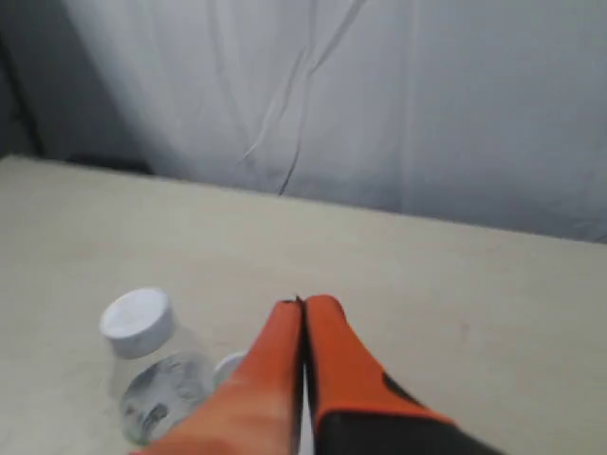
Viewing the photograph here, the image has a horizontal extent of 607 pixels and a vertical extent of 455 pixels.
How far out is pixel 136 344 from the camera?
0.281 meters

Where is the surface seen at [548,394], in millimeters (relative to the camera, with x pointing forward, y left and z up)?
(456, -238, -180)

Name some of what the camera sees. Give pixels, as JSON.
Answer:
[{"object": "water bottle", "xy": [147, 364]}]

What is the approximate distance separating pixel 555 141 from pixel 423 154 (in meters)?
0.172

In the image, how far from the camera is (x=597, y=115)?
563 mm

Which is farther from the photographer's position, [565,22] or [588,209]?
[588,209]

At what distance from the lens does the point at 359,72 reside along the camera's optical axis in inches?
26.18

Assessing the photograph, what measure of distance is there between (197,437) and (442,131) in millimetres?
652

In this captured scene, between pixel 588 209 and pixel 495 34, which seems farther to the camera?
pixel 588 209

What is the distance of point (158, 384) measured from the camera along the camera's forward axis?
318 millimetres

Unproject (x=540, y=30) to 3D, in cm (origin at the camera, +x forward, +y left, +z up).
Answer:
(53.6, -27.0, 20.2)

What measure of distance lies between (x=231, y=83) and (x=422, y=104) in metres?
0.319

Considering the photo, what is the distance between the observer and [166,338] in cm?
29.5

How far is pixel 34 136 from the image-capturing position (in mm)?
1135

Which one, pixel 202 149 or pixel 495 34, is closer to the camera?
pixel 495 34

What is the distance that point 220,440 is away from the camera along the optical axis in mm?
62

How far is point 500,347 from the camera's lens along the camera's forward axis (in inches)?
19.91

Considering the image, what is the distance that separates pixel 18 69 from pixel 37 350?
70.4 centimetres
